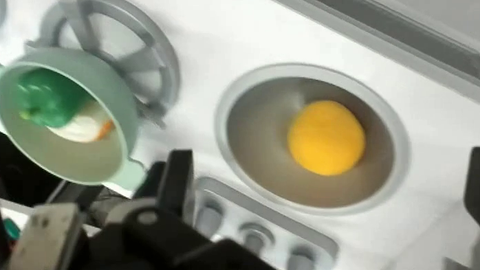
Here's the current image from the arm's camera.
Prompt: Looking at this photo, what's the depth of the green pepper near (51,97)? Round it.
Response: It's 37 cm away.

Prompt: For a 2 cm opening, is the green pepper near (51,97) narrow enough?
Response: No

